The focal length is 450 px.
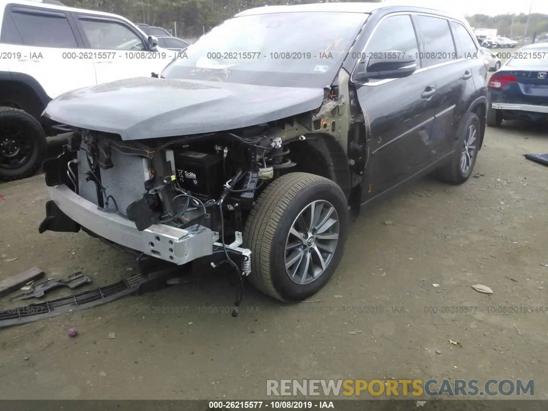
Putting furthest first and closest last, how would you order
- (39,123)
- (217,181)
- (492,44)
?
1. (492,44)
2. (39,123)
3. (217,181)

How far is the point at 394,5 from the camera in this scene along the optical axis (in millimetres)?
3764

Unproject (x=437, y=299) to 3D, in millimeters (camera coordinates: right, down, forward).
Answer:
(1157, 662, 3176)

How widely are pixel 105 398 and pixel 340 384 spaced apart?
1.23 m

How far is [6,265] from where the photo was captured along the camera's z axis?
11.6 ft

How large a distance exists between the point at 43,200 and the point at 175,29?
888 inches

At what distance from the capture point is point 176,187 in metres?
2.63

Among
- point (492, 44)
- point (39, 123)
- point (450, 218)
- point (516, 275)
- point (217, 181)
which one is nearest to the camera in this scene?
point (217, 181)

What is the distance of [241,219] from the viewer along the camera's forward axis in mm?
2760

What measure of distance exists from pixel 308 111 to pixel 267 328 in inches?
55.5

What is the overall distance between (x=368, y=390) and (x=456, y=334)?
0.78 m

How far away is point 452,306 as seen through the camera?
309 centimetres

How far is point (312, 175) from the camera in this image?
2986mm

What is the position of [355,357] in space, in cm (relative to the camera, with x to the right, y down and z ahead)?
(48, 88, 262)

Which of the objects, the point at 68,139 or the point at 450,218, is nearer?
the point at 68,139

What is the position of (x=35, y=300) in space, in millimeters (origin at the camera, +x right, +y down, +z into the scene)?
(-1641, 657, 3098)

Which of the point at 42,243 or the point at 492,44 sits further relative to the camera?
the point at 492,44

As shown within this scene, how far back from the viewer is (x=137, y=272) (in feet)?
11.2

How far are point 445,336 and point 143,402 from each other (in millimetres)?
1815

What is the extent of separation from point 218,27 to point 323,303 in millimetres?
2768

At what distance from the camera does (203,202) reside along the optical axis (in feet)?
8.79

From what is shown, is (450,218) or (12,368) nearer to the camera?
(12,368)

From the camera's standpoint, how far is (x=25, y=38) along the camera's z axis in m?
5.49
